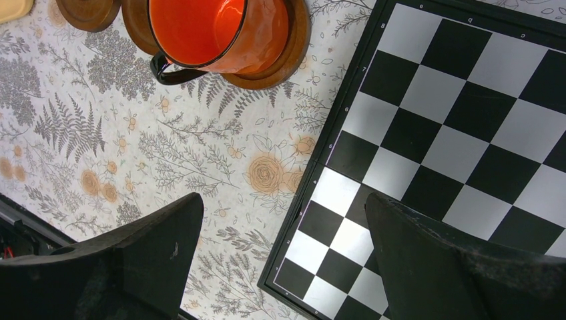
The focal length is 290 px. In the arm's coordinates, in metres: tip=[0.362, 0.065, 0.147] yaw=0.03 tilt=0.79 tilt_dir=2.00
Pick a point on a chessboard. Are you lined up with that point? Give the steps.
Chessboard: pixel (442, 136)
Spot straight below the gripper: (335, 162)
Error right in the picture: about 0.085 m
Error up in the picture: about 0.025 m
Picture right, in the arm's axes = (cos(yaw), sin(yaw)) = (cos(0.03), sin(0.03)) = (1.000, 0.030)
Picture up, in the arm's axes = (-sin(yaw), cos(yaw)) = (-0.030, 1.000)
Move = error right * picture right + error up * picture up = 0.085 * (1.000, 0.030) + 0.025 * (-0.030, 1.000) = (0.084, 0.028) m
Goal = tip + move = (0.362, 0.065) + (0.084, 0.028) = (0.446, 0.093) m
Length of the move = sqrt(0.084^2 + 0.028^2) = 0.089 m
Lined up (within 0.02 m)? 0.089 >= 0.02, so no
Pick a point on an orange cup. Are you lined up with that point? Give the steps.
Orange cup: pixel (219, 36)
Spot straight below the gripper: (335, 162)
Error right in the picture: about -0.117 m
Error up in the picture: about 0.121 m
Picture right, in the arm's axes = (cos(yaw), sin(yaw)) = (cos(0.03), sin(0.03)) = (1.000, 0.030)
Picture up, in the arm's axes = (-sin(yaw), cos(yaw)) = (-0.030, 1.000)
Move = error right * picture right + error up * picture up = -0.117 * (1.000, 0.030) + 0.121 * (-0.030, 1.000) = (-0.121, 0.117) m
Goal = tip + move = (0.362, 0.065) + (-0.121, 0.117) = (0.241, 0.182) m
Length of the move = sqrt((-0.121)^2 + 0.117^2) = 0.168 m
Lined up (within 0.02 m)? 0.168 >= 0.02, so no
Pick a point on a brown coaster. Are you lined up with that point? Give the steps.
Brown coaster: pixel (254, 81)
Spot straight below the gripper: (335, 162)
Error right in the picture: about -0.084 m
Error up in the picture: about 0.076 m
Picture right, in the arm's axes = (cos(yaw), sin(yaw)) = (cos(0.03), sin(0.03)) = (1.000, 0.030)
Picture up, in the arm's axes = (-sin(yaw), cos(yaw)) = (-0.030, 1.000)
Move = error right * picture right + error up * picture up = -0.084 * (1.000, 0.030) + 0.076 * (-0.030, 1.000) = (-0.086, 0.073) m
Goal = tip + move = (0.362, 0.065) + (-0.086, 0.073) = (0.276, 0.138) m
Length of the move = sqrt((-0.086)^2 + 0.073^2) = 0.113 m
Lined up (within 0.02 m)? 0.113 >= 0.02, so no
